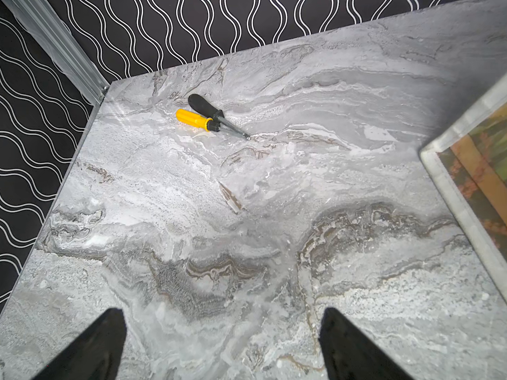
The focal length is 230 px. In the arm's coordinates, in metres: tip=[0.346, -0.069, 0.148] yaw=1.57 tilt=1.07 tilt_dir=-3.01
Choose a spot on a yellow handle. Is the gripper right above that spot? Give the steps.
Yellow handle: at (186, 117)
Going straight down, the gripper lands at: (261, 341)
Error right in the picture ≈ -0.085 m
Error up in the picture ≈ 0.278 m
Picture right, in the arm's axes = (cos(yaw), sin(yaw)) = (cos(1.57), sin(1.57)) = (0.001, 1.000)
Picture up, in the arm's axes = (-sin(yaw), cos(yaw)) = (-1.000, 0.001)
Move = error right · picture right + error up · picture up = -0.085 · (0.001, 1.000) + 0.278 · (-1.000, 0.001) = (-0.278, -0.085) m
New position = tip + move = (0.346, -0.069) + (-0.278, -0.085) = (0.068, -0.154) m
Distance to move = √((-0.278)² + (-0.085)²) = 0.291 m
Lined up (within 0.02 m)? 0.291 ≥ 0.02, so no
